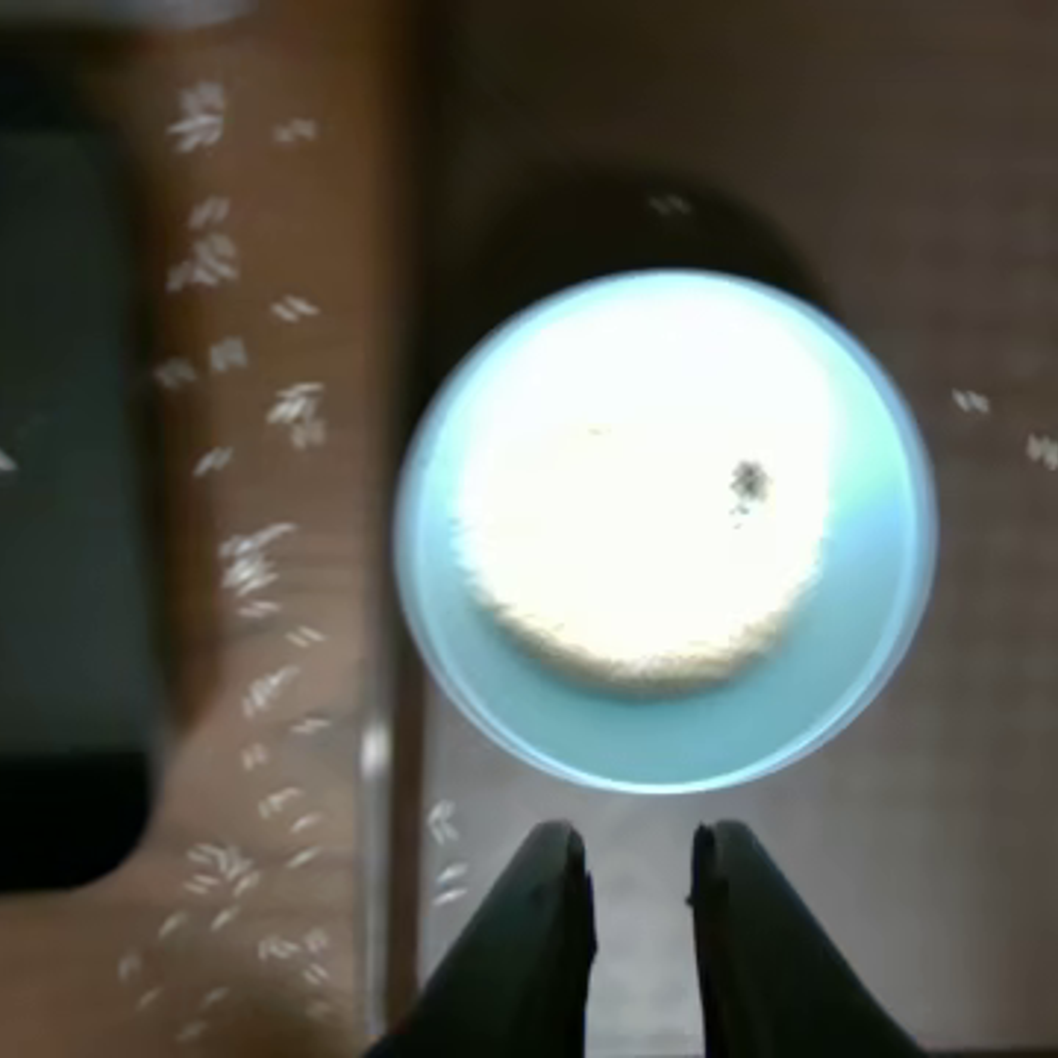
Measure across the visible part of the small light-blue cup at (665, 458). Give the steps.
True span ≈ 12.8 cm
Edges: (665, 271), (665, 792)
Span in pixels = 792 - 271 = 521 px
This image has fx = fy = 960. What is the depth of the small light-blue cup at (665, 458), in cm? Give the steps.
Depth = focal length * true span / span in pixels = 960 * 12.8 / 521 = 23.6 cm
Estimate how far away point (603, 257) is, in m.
0.25
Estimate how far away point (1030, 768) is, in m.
0.29
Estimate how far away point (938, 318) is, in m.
0.27
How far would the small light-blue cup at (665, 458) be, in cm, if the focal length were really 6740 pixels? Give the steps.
Depth = focal length * true span / span in pixels = 6740 * 12.8 / 521 = 165.6 cm
